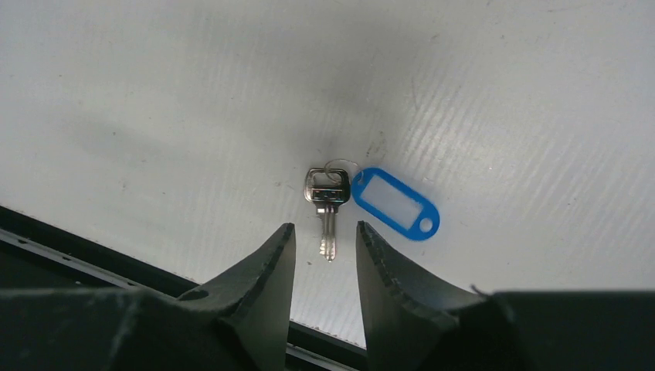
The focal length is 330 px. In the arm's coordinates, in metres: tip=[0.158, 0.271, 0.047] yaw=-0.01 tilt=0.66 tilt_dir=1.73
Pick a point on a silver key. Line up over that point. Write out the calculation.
Silver key: at (327, 202)
Going straight down, the gripper lands at: (333, 208)
Offset right in the image ≈ -0.002 m
Offset up in the image ≈ 0.004 m
Image right, in the arm's axes = (cos(yaw), sin(yaw)) = (cos(-0.01), sin(-0.01)) = (1.000, -0.010)
Image up, in the arm's axes = (-sin(yaw), cos(yaw)) = (0.010, 1.000)
Move = offset right * image right + offset up * image up = -0.002 * (1.000, -0.010) + 0.004 * (0.010, 1.000) = (-0.002, 0.004) m
Goal = tip + move = (0.158, 0.271) + (-0.002, 0.004) = (0.156, 0.275) m
Length of the move = sqrt((-0.002)^2 + 0.004^2) = 0.004 m
Already lined up (within 0.02 m)? 0.004 < 0.02, so yes
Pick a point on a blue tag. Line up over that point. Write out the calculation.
Blue tag: at (397, 202)
Going straight down, the gripper lands at: (333, 208)
Offset right in the image ≈ 0.034 m
Offset up in the image ≈ 0.003 m
Image right, in the arm's axes = (cos(yaw), sin(yaw)) = (cos(-0.01), sin(-0.01)) = (1.000, -0.010)
Image up, in the arm's axes = (-sin(yaw), cos(yaw)) = (0.010, 1.000)
Move = offset right * image right + offset up * image up = 0.034 * (1.000, -0.010) + 0.003 * (0.010, 1.000) = (0.034, 0.003) m
Goal = tip + move = (0.158, 0.271) + (0.034, 0.003) = (0.192, 0.274) m
Length of the move = sqrt(0.034^2 + 0.003^2) = 0.034 m
Already lined up (within 0.02 m)? 0.034 >= 0.02, so no
